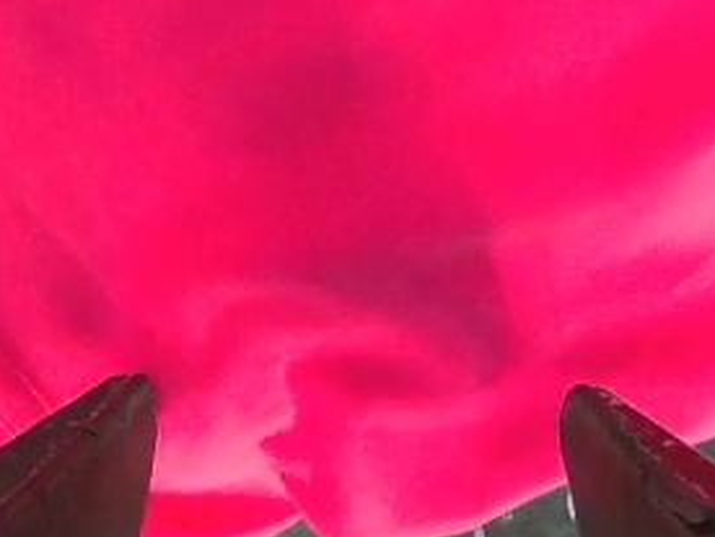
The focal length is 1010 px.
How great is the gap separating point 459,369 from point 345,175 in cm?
3.6

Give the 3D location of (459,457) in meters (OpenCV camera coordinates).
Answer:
(0.016, 0.030, 0.160)

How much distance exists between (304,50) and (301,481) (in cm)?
7.1

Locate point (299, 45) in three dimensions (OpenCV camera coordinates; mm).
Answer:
(-7, -28, 127)

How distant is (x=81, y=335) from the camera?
15.3cm

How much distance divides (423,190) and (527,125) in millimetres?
16

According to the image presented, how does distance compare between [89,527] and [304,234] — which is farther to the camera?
[304,234]

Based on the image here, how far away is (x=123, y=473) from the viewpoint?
0.13m

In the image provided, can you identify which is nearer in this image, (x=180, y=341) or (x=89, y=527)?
(x=89, y=527)

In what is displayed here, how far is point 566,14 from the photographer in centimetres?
12.2

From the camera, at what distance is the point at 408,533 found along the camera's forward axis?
170 millimetres

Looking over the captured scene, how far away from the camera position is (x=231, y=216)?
0.462ft

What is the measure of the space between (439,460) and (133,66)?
76mm

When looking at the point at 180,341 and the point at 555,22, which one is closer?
the point at 555,22

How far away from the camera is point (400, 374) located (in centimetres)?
15.3

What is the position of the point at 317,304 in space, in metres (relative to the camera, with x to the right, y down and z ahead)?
(-0.006, 0.005, 0.147)

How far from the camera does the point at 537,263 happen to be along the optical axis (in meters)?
0.14

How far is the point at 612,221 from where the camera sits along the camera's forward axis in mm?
135

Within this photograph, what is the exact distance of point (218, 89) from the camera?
0.13 metres

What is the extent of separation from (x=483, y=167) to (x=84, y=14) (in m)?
0.05

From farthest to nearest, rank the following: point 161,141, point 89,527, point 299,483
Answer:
point 299,483, point 161,141, point 89,527

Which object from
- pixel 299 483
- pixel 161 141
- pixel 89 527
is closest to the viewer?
pixel 89 527

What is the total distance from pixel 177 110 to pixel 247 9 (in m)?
0.02
